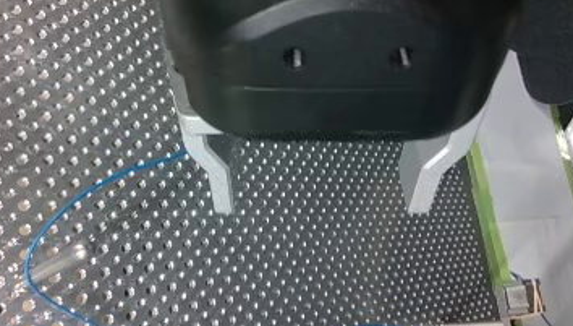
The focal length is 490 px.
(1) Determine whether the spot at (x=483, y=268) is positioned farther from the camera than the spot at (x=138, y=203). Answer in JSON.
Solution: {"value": true}
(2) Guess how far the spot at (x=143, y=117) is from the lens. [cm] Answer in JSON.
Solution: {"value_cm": 49}
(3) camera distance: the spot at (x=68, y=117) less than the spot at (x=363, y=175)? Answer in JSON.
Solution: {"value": true}
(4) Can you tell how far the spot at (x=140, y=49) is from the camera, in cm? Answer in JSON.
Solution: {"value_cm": 51}
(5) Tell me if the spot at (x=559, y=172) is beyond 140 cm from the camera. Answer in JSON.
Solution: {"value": false}
